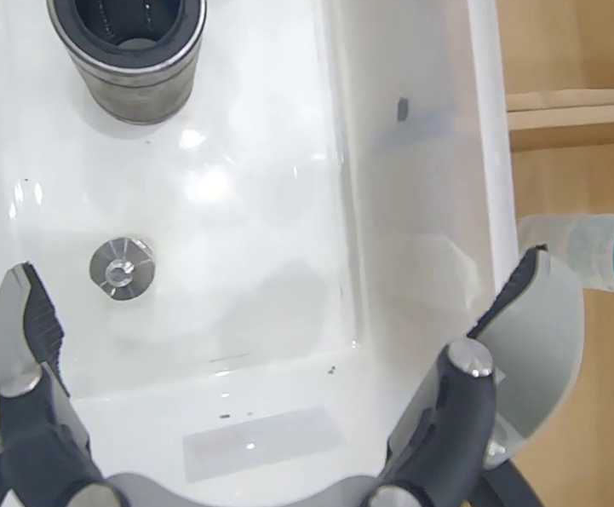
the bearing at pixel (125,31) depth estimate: 172 mm
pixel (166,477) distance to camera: 211 mm
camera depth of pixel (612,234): 203 mm
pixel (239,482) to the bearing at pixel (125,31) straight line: 238 mm
